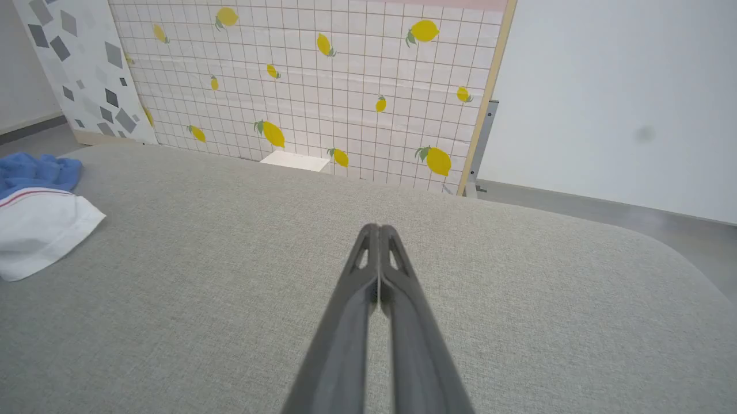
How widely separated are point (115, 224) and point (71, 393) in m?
0.197

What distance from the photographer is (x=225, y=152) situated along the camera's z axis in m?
1.135

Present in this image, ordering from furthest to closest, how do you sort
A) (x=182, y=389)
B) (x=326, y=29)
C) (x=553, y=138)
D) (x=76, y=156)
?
1. (x=553, y=138)
2. (x=326, y=29)
3. (x=76, y=156)
4. (x=182, y=389)

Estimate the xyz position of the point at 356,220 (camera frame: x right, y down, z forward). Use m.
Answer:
(-0.015, 0.020, 0.363)

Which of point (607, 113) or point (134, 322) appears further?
point (607, 113)

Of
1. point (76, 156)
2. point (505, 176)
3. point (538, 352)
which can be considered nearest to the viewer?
point (538, 352)

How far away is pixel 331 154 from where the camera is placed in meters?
1.012

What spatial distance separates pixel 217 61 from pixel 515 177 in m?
1.136

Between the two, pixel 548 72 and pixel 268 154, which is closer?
pixel 548 72

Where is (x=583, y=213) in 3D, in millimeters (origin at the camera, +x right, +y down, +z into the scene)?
(815, 33, 1061)

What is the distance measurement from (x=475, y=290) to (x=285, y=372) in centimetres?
18.6

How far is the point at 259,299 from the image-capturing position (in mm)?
256

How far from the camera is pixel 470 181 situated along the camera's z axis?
41.47 inches

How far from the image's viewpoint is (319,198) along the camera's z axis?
1.323 feet

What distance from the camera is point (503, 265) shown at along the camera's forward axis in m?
0.313

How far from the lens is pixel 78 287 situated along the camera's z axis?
0.254 meters

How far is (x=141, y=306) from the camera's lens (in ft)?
0.797

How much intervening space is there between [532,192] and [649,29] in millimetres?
585

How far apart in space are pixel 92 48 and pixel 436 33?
4.147 feet

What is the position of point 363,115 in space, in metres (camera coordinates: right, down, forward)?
(-0.016, -0.287, 0.906)

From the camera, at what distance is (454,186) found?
0.947 meters

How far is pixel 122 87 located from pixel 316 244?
50.74 inches
